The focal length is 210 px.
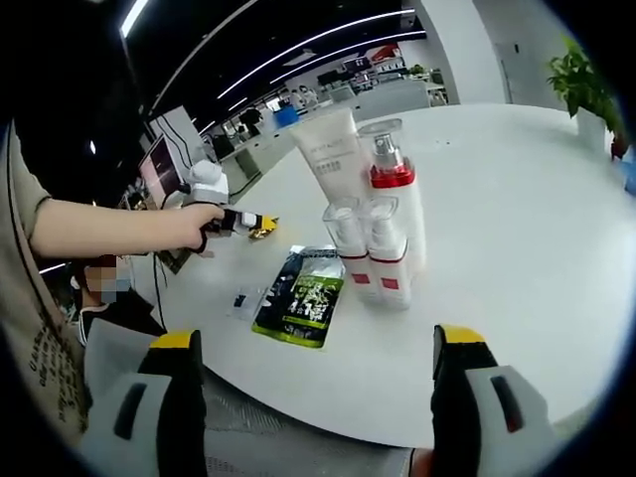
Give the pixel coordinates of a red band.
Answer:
(394, 178)

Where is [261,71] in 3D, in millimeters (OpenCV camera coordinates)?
(-1362, -4134, 3846)

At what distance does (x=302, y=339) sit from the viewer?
0.215 metres

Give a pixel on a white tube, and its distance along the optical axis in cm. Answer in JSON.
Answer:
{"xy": [332, 148], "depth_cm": 16.8}

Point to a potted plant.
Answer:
(582, 85)

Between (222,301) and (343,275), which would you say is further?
(222,301)

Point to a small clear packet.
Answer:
(242, 300)

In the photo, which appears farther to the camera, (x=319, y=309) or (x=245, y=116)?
(x=245, y=116)

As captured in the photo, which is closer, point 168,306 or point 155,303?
point 168,306

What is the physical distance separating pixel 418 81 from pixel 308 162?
3.707 ft

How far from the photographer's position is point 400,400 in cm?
12.5

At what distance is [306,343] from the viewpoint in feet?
0.686

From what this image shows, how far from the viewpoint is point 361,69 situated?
346.3cm

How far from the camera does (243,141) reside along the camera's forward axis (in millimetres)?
3304

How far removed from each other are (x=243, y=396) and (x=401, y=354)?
0.181 metres

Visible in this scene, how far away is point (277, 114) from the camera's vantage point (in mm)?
2477

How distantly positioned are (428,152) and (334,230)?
0.417m

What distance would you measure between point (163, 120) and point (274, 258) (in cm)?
452.4

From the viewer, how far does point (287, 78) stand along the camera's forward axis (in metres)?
4.097

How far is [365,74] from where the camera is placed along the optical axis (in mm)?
3509

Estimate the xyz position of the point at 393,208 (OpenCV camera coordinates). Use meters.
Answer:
(0.052, -0.020, 0.135)
